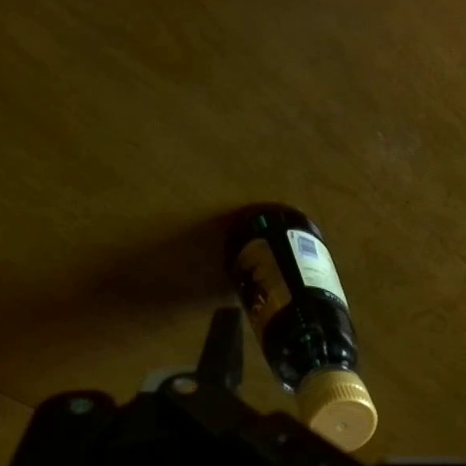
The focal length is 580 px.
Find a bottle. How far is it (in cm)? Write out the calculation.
Pixel: (280, 266)
Edges: (260, 345), (348, 309)
Span in the image = √((348 - 260)² + (345 - 309)²) = 95 px
Real span ≈ 5.2 cm
Distance from the camera = focal length × real span / span in the image = 580 × 5.2 / 95 = 31.7 cm
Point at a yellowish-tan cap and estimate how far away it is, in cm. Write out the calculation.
Pixel: (336, 410)
Edges: (303, 380), (373, 429)
Span in the image = √((373 - 303)² + (429 - 380)²) = 85 px
Real span ≈ 3.9 cm
Distance from the camera = focal length × real span / span in the image = 580 × 3.9 / 85 = 26.6 cm
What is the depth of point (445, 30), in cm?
40.4
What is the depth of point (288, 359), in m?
0.30
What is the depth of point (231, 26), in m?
0.38
